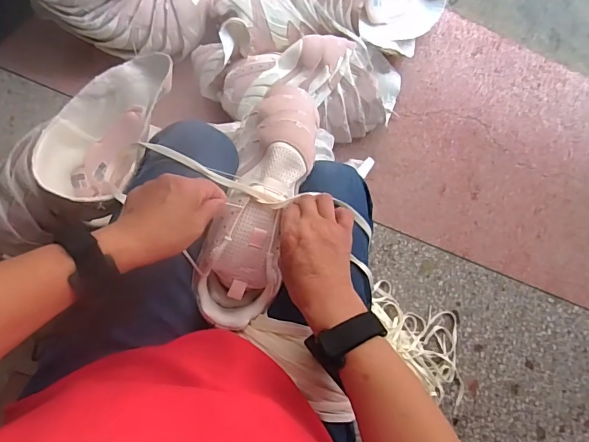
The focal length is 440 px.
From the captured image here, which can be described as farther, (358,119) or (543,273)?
(543,273)

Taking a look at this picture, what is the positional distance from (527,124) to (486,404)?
666mm

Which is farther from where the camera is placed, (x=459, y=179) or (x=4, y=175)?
(x=459, y=179)

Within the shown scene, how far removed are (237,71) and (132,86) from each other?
0.268m

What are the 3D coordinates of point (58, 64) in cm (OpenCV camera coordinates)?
(-47.5, -31.5, 88.3)

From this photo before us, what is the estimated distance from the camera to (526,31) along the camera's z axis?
1.105 meters

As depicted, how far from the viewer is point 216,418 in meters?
0.311

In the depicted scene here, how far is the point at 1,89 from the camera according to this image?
2.808 feet

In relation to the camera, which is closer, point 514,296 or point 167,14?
point 167,14

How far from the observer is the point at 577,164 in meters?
1.094

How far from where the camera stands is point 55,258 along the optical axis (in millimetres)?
325

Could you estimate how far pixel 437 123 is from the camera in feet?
3.283

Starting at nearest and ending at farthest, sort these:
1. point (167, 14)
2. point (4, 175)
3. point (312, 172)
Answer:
point (312, 172), point (4, 175), point (167, 14)

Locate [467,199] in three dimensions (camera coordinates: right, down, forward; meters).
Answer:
(0.394, -0.048, 1.002)

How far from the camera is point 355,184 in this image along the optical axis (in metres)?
0.547

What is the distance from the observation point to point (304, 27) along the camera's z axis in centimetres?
84.9

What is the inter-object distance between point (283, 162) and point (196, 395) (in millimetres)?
255

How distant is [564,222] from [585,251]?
4.35 inches

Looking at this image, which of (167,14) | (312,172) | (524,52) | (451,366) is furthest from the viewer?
(524,52)

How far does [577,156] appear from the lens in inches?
43.03

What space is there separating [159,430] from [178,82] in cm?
74.9

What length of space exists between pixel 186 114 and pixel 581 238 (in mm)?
982

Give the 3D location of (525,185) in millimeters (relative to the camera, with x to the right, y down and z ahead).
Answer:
(544, -85, 1036)
